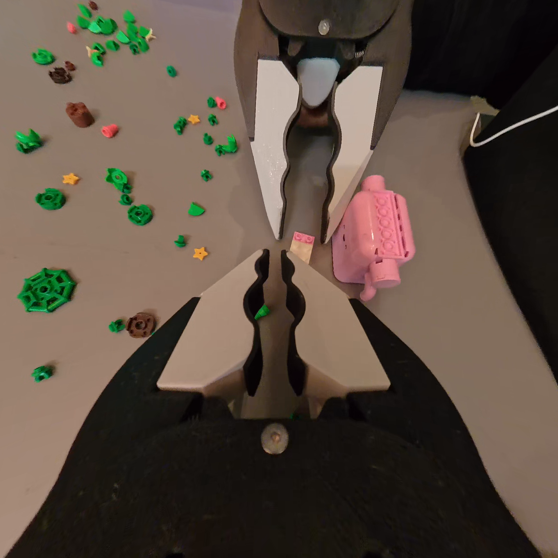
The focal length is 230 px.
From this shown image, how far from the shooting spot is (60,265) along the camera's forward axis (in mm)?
156

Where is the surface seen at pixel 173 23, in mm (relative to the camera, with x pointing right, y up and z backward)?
(-117, 283, -259)

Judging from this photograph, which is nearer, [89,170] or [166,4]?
[89,170]

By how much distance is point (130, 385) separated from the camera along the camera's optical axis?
0.06m

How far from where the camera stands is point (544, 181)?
17.5 centimetres

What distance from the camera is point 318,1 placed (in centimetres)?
11.9

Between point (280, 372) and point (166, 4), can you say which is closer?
point (280, 372)

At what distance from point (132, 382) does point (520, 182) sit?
28.4 cm

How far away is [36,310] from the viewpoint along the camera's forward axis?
0.467 ft

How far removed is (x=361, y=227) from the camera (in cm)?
13.6

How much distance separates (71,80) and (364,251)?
0.985 ft

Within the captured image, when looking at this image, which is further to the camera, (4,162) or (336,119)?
(4,162)

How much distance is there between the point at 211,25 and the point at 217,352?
370 millimetres

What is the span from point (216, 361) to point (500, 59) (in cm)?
39.3

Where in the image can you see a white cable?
(510, 128)

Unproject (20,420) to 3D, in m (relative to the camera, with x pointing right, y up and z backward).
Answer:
(-0.139, -0.076, -0.126)

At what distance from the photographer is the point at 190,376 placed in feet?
0.22

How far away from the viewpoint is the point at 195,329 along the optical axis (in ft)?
0.27
